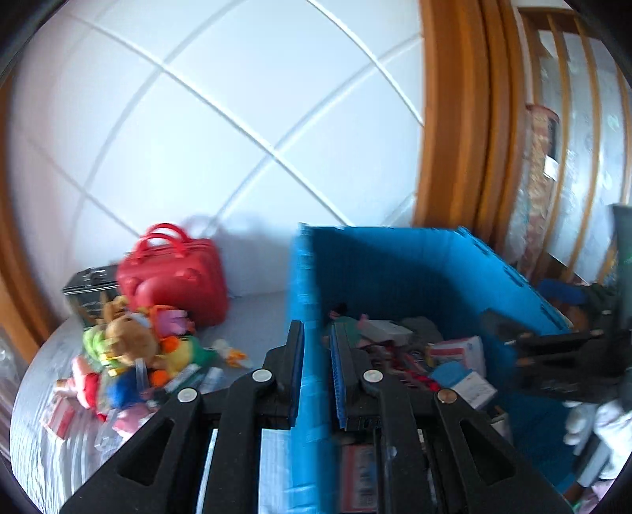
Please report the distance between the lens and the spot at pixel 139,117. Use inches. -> 17.1 in.
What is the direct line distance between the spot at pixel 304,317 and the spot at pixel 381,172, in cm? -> 58.7 cm.
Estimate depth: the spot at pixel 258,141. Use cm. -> 57.0 cm.
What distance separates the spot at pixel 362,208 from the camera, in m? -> 0.738 m.
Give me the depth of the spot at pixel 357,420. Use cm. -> 6.0 cm.
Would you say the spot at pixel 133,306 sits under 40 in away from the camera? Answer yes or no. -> Yes.
